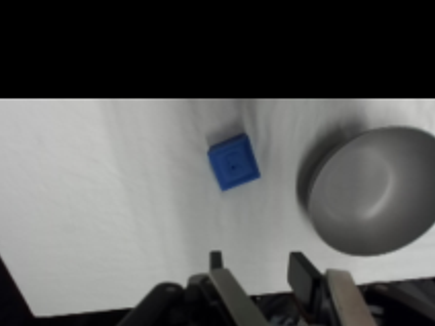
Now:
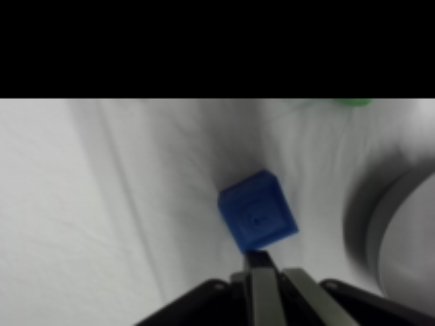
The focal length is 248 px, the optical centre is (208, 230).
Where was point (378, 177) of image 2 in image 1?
[323, 146]
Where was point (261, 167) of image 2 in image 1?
[242, 130]
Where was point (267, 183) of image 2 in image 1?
[242, 141]
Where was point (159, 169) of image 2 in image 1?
[167, 125]
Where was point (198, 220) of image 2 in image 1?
[192, 167]
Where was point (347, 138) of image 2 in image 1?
[304, 115]
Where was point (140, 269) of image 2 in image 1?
[147, 201]
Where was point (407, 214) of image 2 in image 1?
[340, 175]
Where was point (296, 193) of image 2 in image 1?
[265, 153]
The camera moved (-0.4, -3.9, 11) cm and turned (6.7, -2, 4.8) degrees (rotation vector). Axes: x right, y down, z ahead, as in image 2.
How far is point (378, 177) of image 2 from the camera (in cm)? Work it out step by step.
Match in image 1: (323, 146)
Lens distortion: small
Without the rotation = (323, 146) rotated by (-6.7, 2, -4.8) degrees = (323, 167)
Shift in x = 323 − 378 = -55 px
Pixels from centre = 323 − 208 = 115 px
Depth = (focal length × move right − pixels from centre × move ahead) / shift = (248 × (-0.4) − 115 × 11) / (-55) = (-99.2 − 1265) / (-55) = -1364.2 / (-55) = 24.8 cm
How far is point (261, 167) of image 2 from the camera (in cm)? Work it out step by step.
Match in image 1: (242, 130)
Lens distortion: small
Without the rotation = (242, 130) rotated by (-6.7, 2, -4.8) degrees = (242, 159)
Shift in x = 242 − 261 = -19 px
Pixels from centre = 242 − 208 = 34 px
Depth = (focal length × move right − pixels from centre × move ahead) / shift = (248 × (-0.4) − 34 × 11) / (-19) = (-99.2 − 374) / (-19) = -473.2 / (-19) = 24.9 cm
